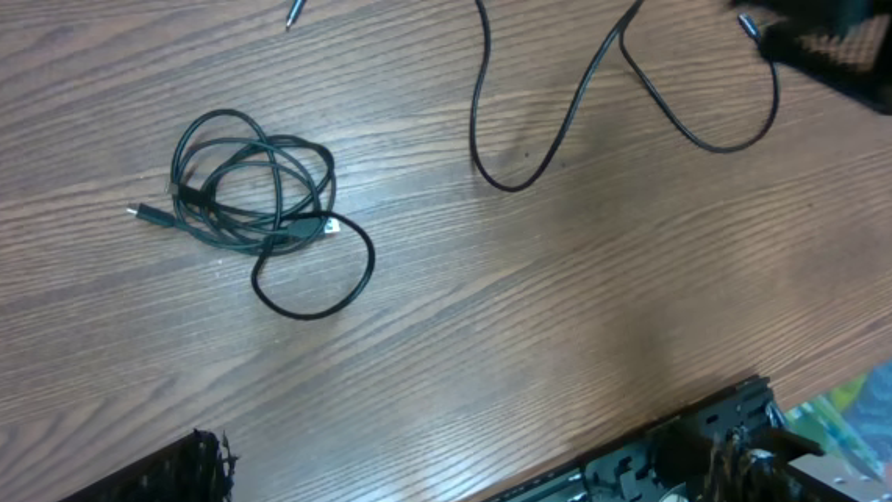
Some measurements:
- how far left-right is the connector seen at column 141, row 211 relative to the hand
Roughly is fine.
- 10 inches to the left.
